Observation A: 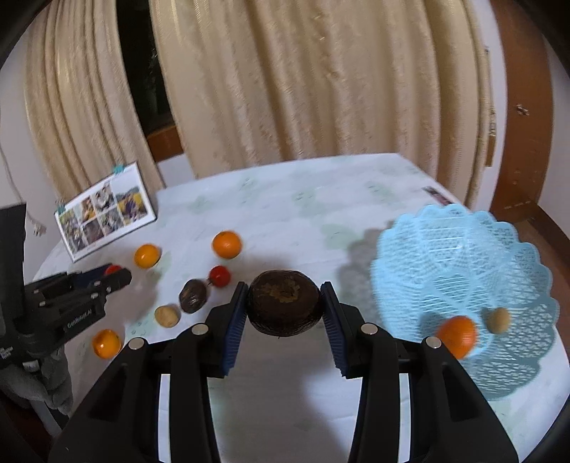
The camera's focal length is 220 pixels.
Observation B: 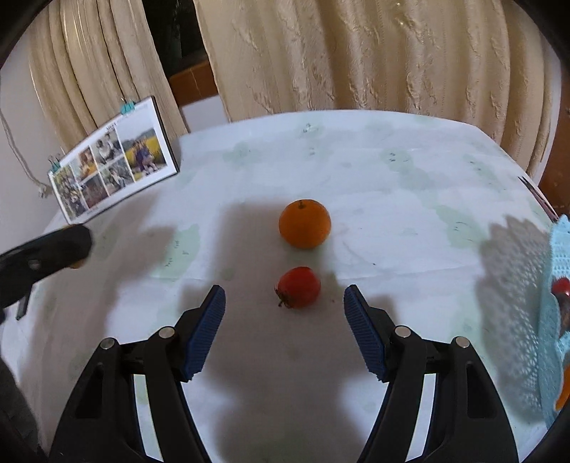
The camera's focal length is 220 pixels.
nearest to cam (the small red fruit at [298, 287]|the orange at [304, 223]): The small red fruit.
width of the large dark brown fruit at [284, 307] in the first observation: 3.7 cm.
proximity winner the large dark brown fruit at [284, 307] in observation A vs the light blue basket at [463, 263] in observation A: The large dark brown fruit.
